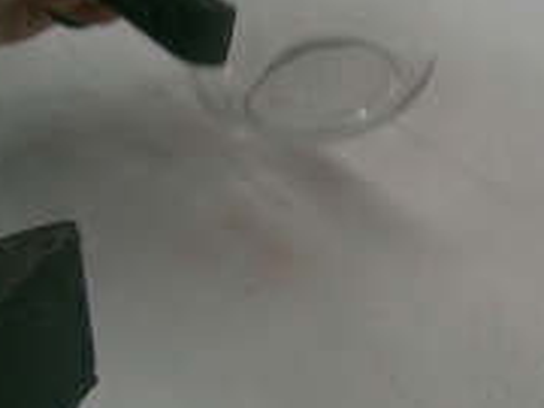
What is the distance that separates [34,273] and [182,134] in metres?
0.268

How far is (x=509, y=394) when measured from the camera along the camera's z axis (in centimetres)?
20.8

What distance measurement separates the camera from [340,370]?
229 millimetres

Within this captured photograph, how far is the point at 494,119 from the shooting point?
30.5 cm

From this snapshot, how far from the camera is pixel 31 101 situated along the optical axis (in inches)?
15.43

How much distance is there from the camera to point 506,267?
0.243 meters

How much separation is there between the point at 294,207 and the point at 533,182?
104 mm

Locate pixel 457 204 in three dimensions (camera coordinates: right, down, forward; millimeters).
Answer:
(79, 0, 271)

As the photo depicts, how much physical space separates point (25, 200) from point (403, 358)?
0.659 feet

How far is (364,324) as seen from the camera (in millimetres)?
240

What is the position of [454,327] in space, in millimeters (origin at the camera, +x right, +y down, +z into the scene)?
(66, 45, 230)

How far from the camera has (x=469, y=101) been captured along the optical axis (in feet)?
1.041

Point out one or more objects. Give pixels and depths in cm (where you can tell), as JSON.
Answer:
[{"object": "clear glass jar", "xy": [333, 40]}, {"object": "faint reddish stain", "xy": [243, 252], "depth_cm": 27.8}]

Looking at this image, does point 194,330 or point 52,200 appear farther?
point 52,200

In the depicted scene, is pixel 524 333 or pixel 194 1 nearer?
pixel 194 1

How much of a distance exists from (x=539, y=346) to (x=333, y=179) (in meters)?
0.119

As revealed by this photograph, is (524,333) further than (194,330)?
No

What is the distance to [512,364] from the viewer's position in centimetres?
21.5
